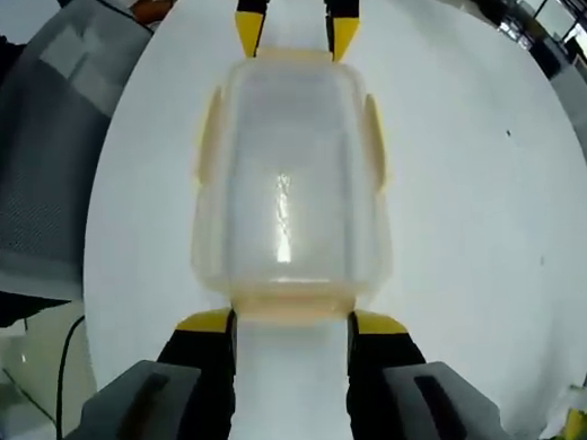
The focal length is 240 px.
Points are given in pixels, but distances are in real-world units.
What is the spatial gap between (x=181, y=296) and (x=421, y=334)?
0.23m

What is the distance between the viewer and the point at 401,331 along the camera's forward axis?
0.273ft

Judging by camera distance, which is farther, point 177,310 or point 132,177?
point 132,177

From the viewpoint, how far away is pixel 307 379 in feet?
0.58

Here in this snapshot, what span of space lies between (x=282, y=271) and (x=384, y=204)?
11.2 centimetres

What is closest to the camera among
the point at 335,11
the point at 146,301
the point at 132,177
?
the point at 335,11

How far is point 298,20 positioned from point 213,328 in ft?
1.31

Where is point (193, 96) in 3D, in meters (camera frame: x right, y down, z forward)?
(-0.116, -0.142, 0.233)

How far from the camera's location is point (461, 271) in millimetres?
202

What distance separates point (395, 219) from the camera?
21.1 centimetres

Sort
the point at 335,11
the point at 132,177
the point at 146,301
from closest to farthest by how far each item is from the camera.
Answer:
the point at 335,11 < the point at 146,301 < the point at 132,177

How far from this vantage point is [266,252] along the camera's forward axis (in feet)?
0.57

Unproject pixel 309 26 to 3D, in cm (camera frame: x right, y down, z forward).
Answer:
(2.7, -28.8, 27.2)

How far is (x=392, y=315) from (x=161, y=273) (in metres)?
0.21

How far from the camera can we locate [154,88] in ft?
0.78

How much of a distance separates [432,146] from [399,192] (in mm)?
82

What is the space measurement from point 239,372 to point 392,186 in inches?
8.75

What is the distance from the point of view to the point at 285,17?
0.908 feet

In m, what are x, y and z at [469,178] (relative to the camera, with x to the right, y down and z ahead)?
(0.209, -0.045, 0.225)

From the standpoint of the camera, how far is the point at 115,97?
0.825 ft

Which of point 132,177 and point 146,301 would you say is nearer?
point 146,301

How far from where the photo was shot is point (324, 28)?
0.27 meters

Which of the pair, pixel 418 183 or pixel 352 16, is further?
pixel 418 183
